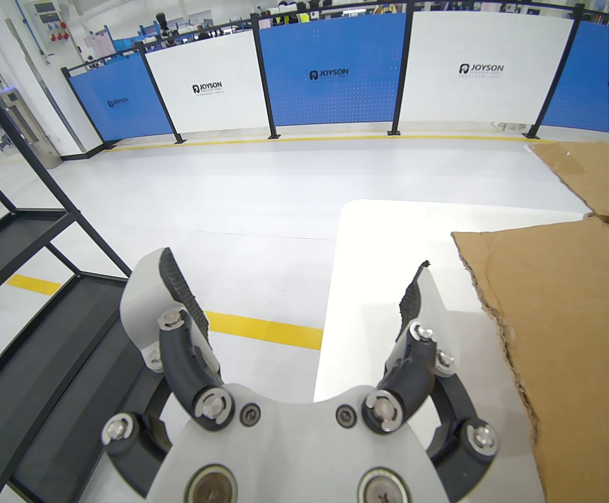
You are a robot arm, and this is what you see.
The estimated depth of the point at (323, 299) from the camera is 4 feet.
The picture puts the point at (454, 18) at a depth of 6 feet.
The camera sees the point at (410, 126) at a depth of 8 feet.
